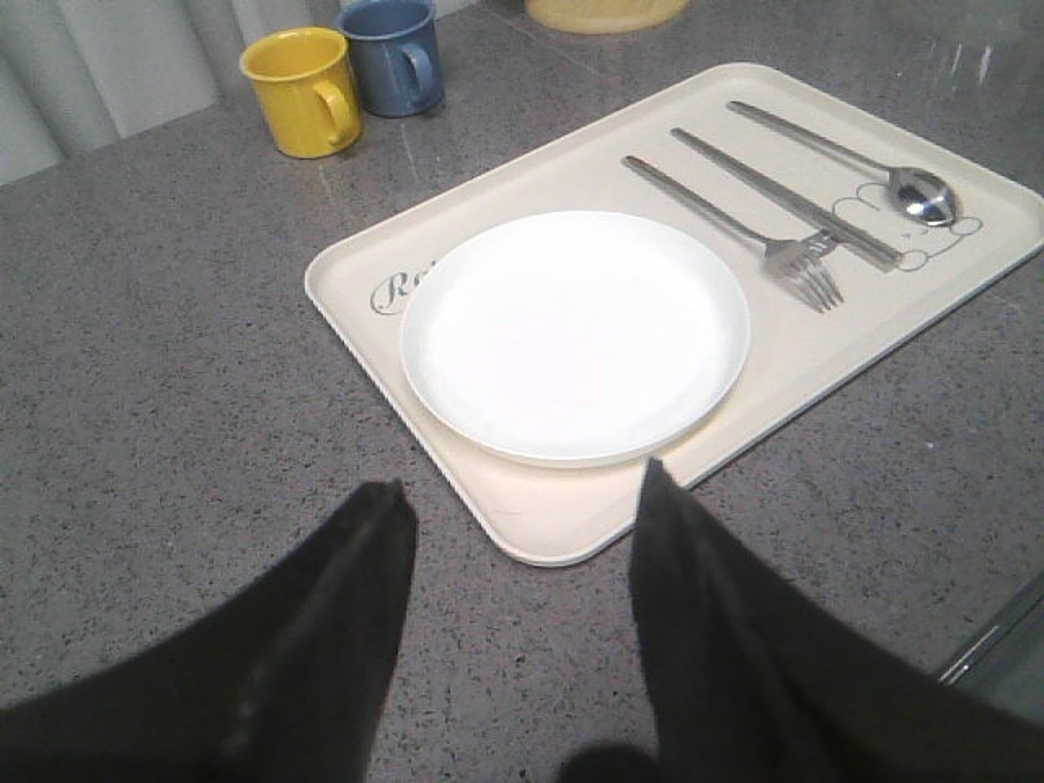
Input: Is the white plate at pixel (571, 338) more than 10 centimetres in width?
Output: Yes.
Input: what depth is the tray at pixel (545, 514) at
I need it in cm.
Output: 36.4
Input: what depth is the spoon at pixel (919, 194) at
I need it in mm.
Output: 480
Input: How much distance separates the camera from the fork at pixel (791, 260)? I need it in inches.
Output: 18.1
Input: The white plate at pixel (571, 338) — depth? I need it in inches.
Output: 17.1
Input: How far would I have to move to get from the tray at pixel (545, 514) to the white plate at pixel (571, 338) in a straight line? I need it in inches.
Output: 4.3
